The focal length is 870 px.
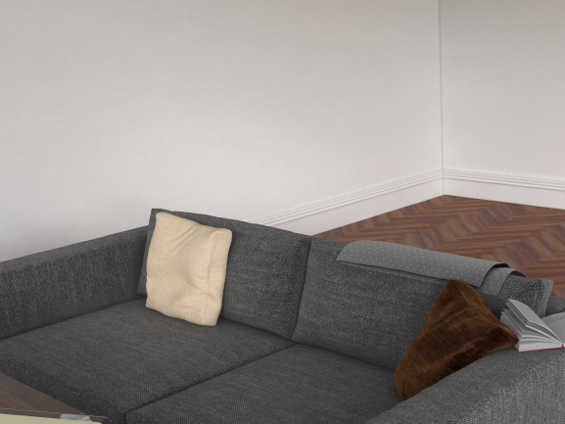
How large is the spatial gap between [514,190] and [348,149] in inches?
61.7

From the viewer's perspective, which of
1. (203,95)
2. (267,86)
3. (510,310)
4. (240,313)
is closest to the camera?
(510,310)

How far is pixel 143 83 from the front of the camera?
5.66 m

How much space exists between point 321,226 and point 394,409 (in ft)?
15.3

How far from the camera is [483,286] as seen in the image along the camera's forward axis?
2969mm

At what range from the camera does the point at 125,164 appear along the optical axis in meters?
5.63

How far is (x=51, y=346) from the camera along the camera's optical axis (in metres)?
3.72

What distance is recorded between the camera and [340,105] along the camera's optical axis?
6.94 metres

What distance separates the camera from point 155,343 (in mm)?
3658

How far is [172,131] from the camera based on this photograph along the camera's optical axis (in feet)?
19.2

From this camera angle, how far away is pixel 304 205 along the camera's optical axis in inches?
267

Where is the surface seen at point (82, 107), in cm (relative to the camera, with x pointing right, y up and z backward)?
(-119, 62, -538)

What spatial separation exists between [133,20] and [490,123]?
3.39 metres

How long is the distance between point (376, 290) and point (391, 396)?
0.46 meters

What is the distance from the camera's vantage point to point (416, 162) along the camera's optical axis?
7.71m

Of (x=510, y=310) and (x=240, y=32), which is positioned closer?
(x=510, y=310)

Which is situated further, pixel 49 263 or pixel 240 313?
pixel 49 263

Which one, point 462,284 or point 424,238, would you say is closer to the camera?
point 462,284

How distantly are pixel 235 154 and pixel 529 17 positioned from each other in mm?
2756

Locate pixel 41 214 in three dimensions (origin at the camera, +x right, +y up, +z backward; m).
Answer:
(-1.41, -0.02, -5.27)

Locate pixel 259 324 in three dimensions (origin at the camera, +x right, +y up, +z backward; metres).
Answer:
(-0.10, -0.49, -3.74)

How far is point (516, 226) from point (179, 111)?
2.74 metres

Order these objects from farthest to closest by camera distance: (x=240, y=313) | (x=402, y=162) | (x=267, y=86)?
(x=402, y=162)
(x=267, y=86)
(x=240, y=313)
